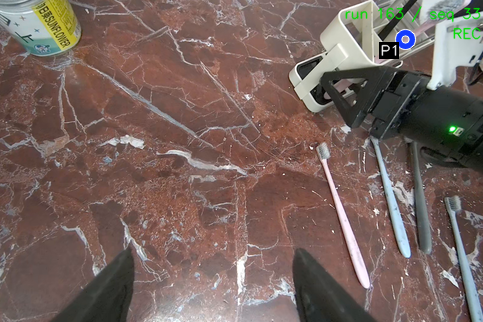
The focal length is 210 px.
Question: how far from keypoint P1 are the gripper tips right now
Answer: about 0.308 m

